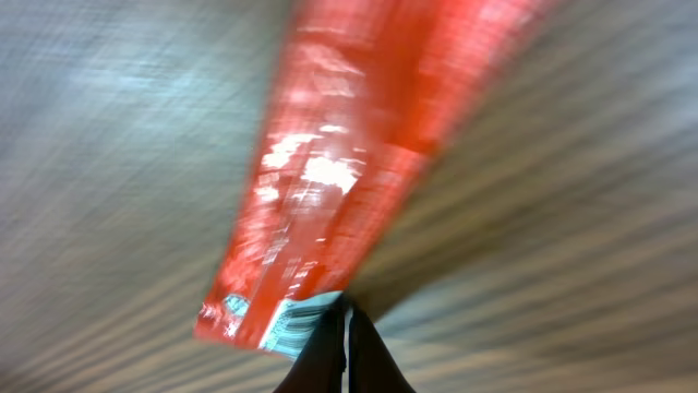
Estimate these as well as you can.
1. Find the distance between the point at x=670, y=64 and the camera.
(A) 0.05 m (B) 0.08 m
A
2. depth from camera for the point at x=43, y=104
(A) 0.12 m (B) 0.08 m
B
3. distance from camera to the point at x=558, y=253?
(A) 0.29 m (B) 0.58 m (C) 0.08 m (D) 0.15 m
C
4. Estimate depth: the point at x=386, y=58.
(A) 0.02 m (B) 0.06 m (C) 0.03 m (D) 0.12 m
B
